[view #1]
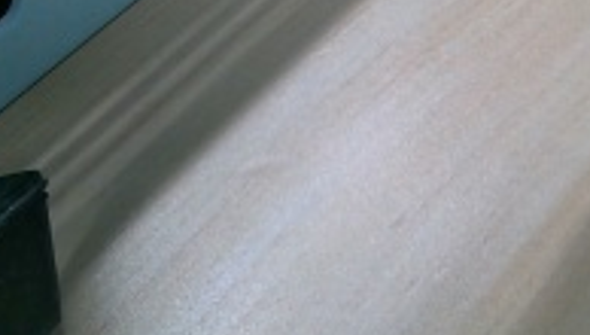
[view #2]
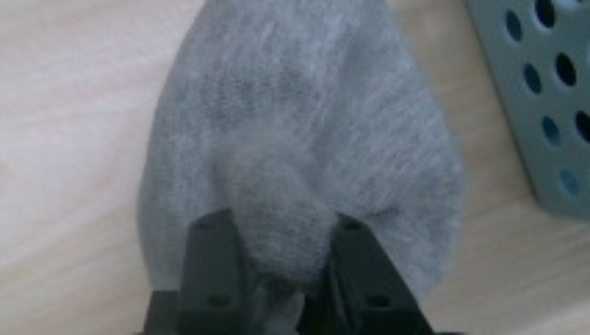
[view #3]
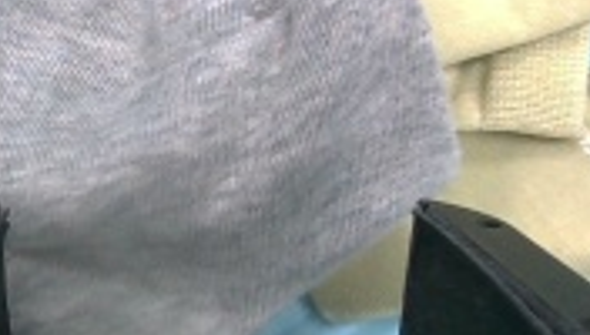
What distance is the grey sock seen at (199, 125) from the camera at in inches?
3.7 inches

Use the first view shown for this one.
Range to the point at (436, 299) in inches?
3.9 inches

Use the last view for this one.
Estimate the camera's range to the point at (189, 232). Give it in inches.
3.7 inches

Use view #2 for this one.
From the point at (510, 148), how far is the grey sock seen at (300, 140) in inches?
4.3 inches

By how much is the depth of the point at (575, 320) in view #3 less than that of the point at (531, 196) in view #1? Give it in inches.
1.2 inches

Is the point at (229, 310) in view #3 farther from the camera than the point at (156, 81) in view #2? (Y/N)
N

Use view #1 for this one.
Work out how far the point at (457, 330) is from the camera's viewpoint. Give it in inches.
3.8 inches

